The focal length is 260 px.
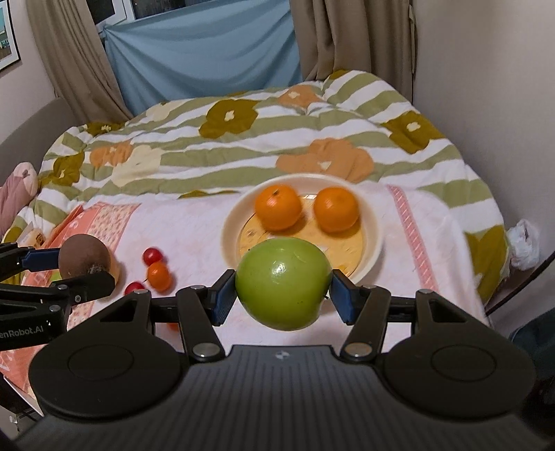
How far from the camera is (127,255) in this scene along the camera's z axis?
1.162 feet

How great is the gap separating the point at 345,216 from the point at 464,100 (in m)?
0.951

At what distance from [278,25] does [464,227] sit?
1.335 meters

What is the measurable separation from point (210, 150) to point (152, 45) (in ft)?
3.233

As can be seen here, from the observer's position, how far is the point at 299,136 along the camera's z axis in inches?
32.12

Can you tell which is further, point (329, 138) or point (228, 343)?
point (329, 138)

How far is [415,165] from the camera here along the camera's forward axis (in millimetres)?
661

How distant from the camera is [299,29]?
102.9cm

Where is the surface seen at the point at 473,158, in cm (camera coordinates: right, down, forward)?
(78.6, -22.4, 82.2)

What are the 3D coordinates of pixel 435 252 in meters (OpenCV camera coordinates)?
(0.196, 0.050, 0.285)

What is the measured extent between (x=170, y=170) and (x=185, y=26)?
967mm

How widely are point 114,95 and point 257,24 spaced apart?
953 mm

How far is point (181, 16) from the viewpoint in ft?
3.494

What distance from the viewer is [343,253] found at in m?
0.303

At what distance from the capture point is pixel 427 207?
1.087ft

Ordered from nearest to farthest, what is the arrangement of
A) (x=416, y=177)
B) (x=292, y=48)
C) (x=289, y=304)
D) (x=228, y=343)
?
1. (x=289, y=304)
2. (x=228, y=343)
3. (x=416, y=177)
4. (x=292, y=48)

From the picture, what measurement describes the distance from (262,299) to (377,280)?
205 millimetres

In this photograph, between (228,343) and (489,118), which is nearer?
(228,343)

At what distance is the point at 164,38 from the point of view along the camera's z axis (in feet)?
3.753

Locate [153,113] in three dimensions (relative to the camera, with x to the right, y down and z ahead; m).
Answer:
(-0.681, -0.535, 1.192)

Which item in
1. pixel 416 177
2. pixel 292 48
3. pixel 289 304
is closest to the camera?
pixel 289 304

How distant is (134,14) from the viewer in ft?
3.285

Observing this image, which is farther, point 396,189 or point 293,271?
point 396,189
